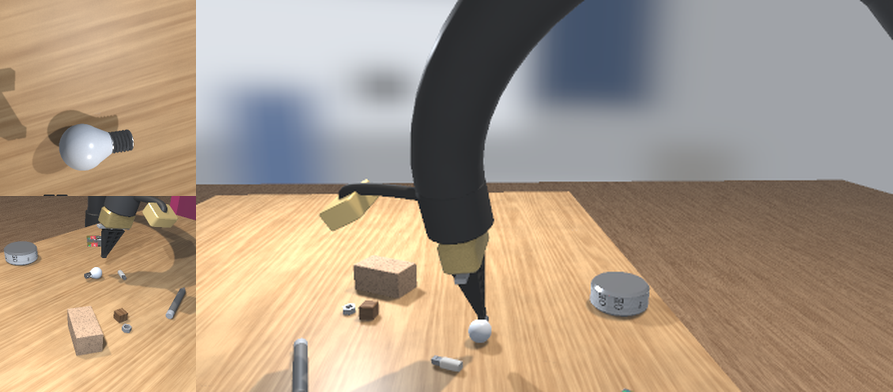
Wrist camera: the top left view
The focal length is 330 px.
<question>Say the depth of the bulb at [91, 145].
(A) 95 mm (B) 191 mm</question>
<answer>B</answer>
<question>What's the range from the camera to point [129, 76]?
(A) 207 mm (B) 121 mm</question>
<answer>A</answer>
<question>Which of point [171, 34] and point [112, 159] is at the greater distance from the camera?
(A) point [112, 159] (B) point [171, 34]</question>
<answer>A</answer>
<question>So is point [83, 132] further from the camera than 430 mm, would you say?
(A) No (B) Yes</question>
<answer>A</answer>
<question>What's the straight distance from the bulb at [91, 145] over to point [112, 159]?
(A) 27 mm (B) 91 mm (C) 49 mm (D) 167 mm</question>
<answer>C</answer>
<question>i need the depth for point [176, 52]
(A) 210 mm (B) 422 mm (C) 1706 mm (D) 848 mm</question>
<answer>A</answer>
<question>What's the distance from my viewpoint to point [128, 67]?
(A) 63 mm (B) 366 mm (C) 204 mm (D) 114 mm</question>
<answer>C</answer>
